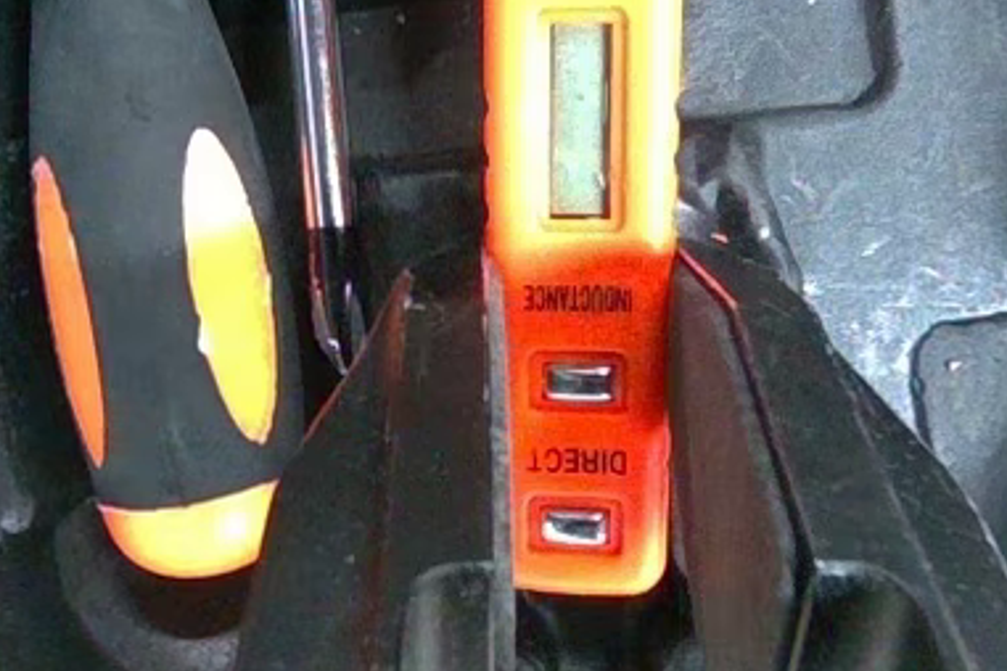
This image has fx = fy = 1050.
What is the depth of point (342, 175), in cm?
10.5
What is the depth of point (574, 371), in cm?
9.4
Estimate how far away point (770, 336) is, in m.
0.080
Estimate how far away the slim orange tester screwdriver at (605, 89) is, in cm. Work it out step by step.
Physical size ≈ 1.6 cm
Edges: (487, 89), (677, 89)
Apparent size = 677 − 487 = 190 px
Depth = focal length × physical size ÷ apparent size = 1050 × 1.6 ÷ 190 = 8.8 cm
